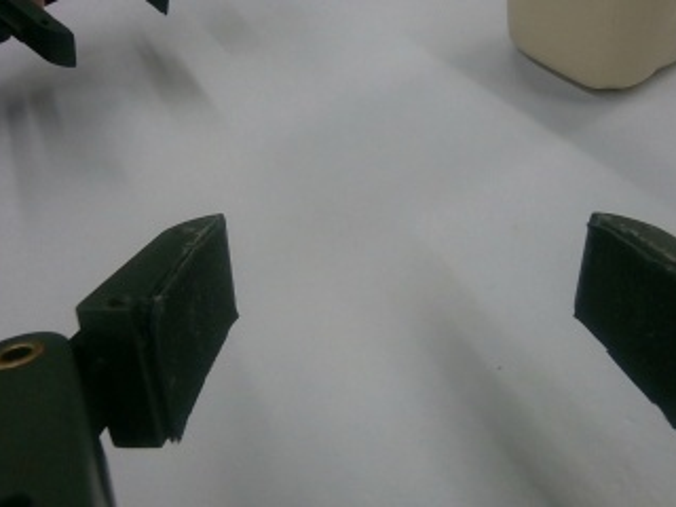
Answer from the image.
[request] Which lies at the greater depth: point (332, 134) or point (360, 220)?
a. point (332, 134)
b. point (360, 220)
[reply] a
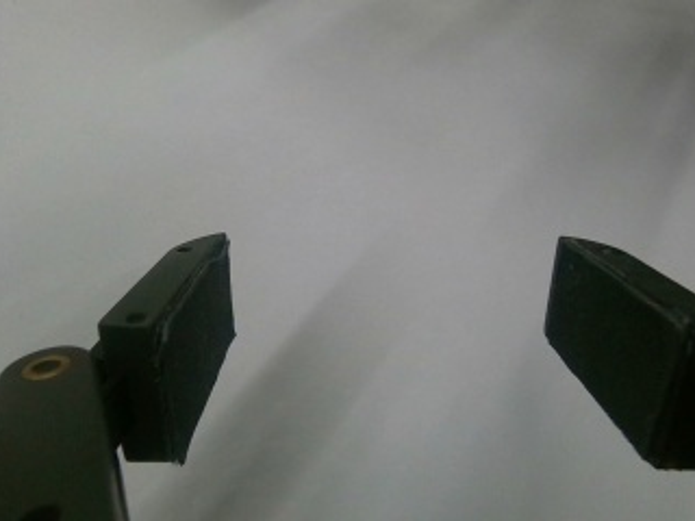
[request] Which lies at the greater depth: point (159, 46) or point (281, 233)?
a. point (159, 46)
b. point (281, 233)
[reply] a
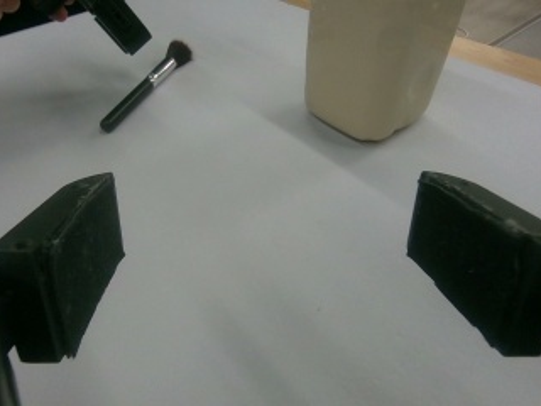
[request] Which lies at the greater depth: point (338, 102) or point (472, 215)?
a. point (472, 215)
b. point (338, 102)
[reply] b
